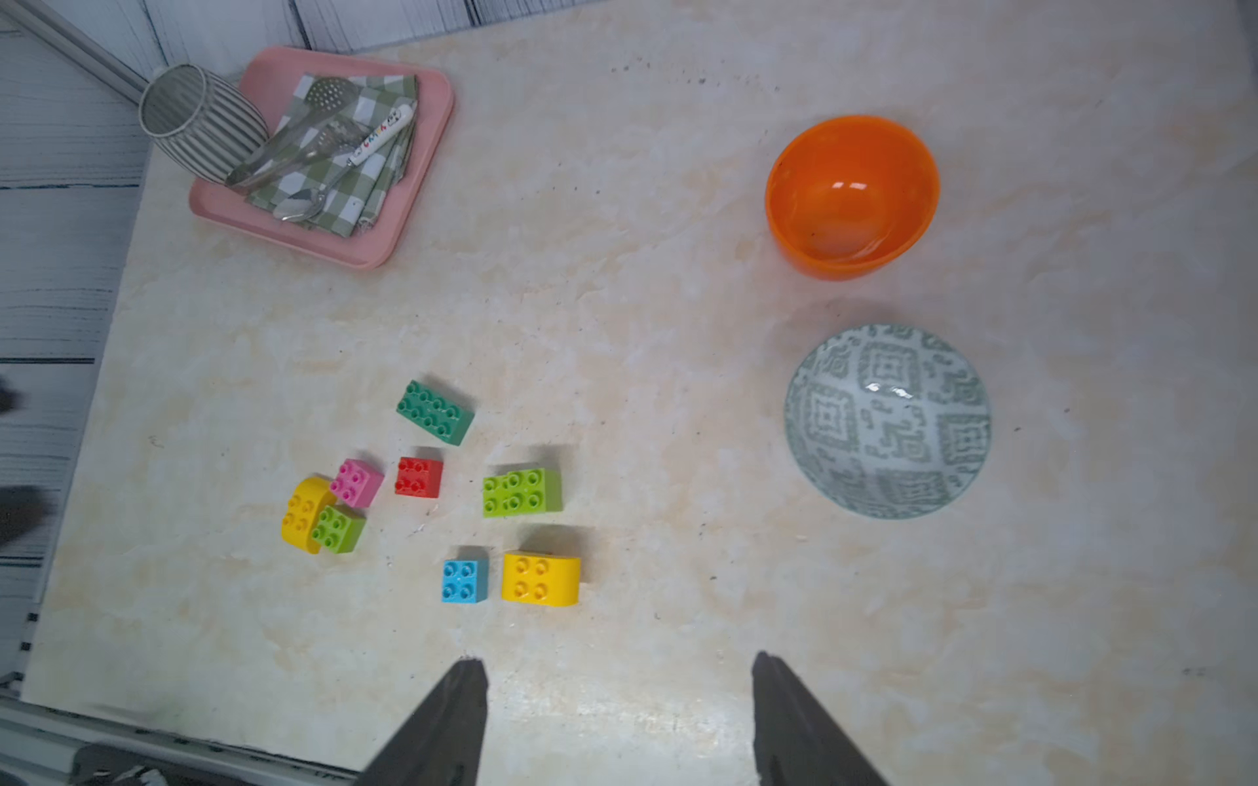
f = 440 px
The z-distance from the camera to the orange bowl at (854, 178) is 0.33 meters.
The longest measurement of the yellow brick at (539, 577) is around 0.06 meters.
